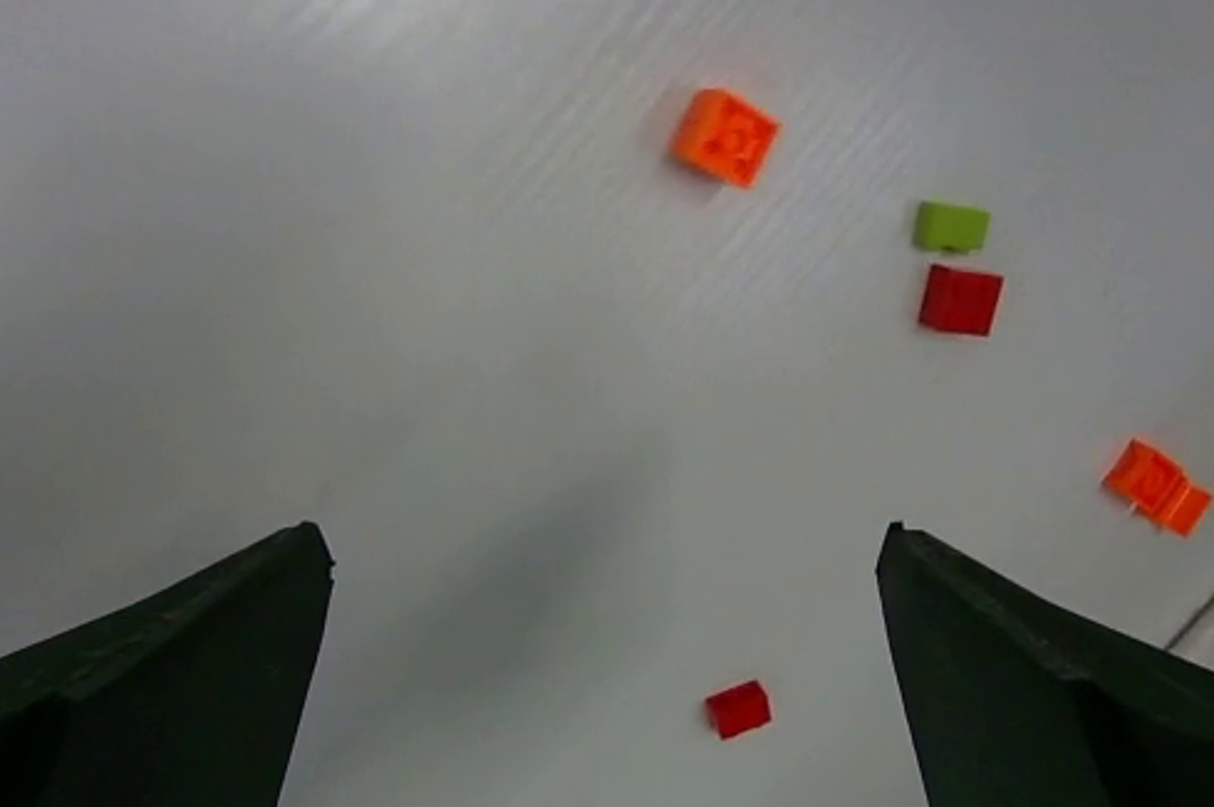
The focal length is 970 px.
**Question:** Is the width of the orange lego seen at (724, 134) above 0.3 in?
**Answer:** Yes.

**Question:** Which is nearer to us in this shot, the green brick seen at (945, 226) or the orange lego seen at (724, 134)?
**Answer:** orange lego

